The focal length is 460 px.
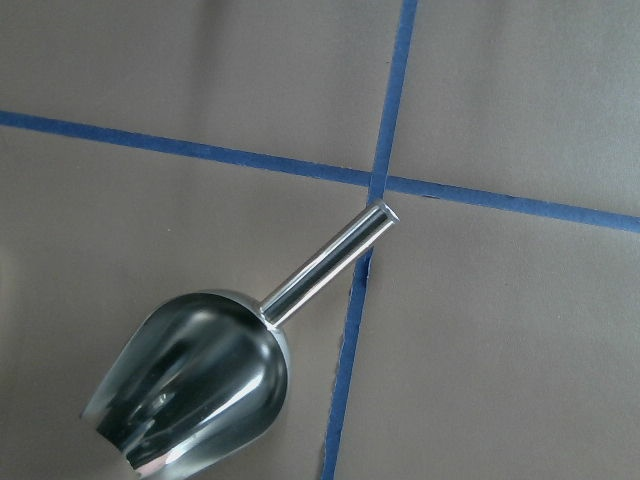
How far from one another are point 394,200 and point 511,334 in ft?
0.392

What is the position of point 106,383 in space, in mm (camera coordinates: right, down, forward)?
(-133, 90, 286)

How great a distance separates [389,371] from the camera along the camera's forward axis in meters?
0.311

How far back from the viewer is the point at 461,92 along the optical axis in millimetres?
312

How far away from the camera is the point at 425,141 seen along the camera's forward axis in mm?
312

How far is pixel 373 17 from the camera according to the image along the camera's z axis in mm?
313

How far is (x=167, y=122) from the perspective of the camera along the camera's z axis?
316mm

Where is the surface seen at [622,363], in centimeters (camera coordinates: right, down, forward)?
(20.3, 8.4, 30.8)

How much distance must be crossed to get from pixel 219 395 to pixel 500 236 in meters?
0.210

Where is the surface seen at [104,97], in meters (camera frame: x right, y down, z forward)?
(-0.149, -0.097, 0.318)

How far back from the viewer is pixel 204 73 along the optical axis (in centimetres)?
31.6

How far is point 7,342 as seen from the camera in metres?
0.318

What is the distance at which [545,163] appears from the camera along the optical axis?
310mm

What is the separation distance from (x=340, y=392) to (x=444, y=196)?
0.150m

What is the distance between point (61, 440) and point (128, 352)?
0.328 feet

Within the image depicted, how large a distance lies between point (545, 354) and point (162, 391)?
0.251 m

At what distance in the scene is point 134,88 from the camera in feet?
1.040

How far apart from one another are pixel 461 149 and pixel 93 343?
284 mm
